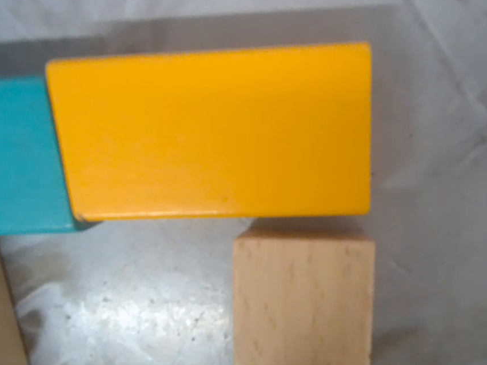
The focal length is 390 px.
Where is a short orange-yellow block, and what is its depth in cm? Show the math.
Pixel: (223, 132)
Endpoints: (58, 138), (370, 128)
Apparent size = sqrt((370 - 58)**2 + (138 - 128)**2) = 312 px
True size ~ 6.0 cm
Depth = focal length * true size / apparent size = 390 * 6.0 / 312 = 7.5 cm
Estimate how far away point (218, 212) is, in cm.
7.7
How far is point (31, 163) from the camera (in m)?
0.077
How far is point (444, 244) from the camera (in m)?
0.090
